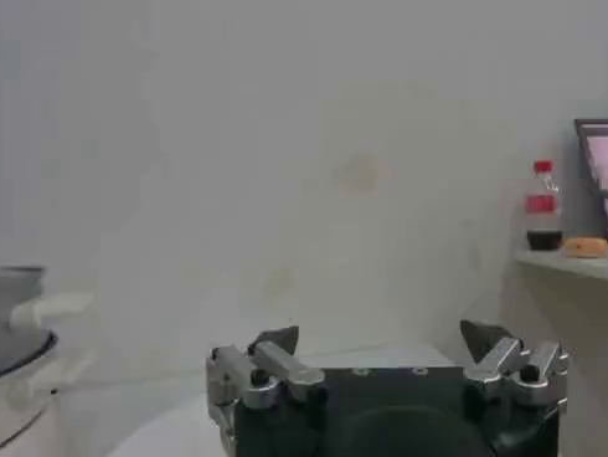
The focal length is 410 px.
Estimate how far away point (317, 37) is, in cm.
70.1
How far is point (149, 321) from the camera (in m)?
0.672
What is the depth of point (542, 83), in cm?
81.6
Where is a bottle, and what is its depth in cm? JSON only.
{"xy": [541, 204], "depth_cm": 75.0}
